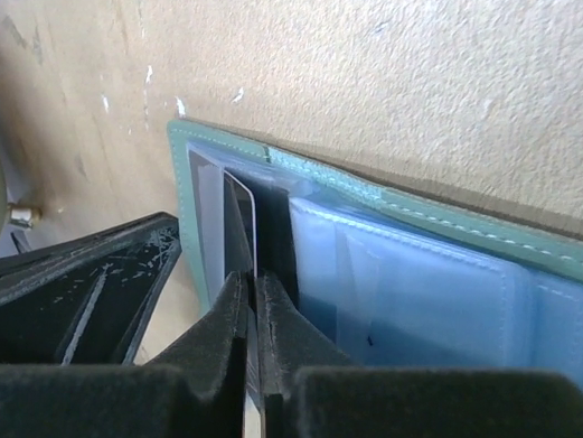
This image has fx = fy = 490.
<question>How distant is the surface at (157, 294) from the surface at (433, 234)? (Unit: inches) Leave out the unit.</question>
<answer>4.9</answer>
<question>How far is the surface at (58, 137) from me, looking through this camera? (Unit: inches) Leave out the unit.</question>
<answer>12.1</answer>
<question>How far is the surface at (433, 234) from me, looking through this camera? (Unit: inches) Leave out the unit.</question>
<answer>4.2</answer>
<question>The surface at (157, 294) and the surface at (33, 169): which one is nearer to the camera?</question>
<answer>surface at (157, 294)</answer>
